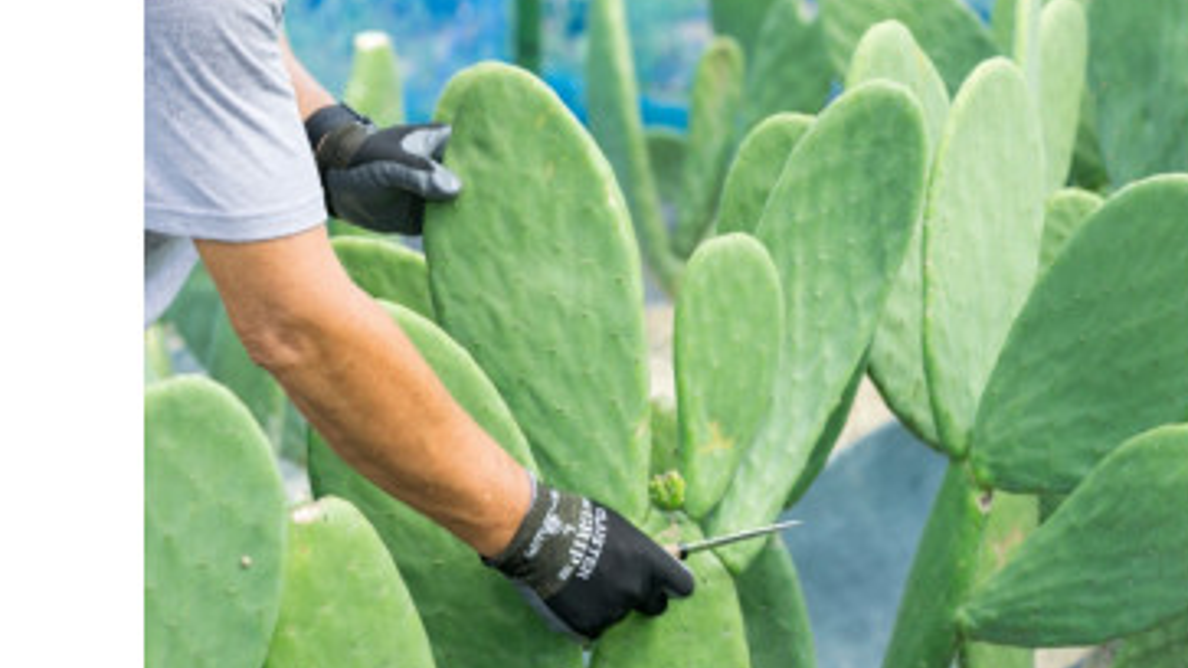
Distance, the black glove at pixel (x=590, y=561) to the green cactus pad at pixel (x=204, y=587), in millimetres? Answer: 555 mm
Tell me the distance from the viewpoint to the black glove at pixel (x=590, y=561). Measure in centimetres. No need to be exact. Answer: 318 cm
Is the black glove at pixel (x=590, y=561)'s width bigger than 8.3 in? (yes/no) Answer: no
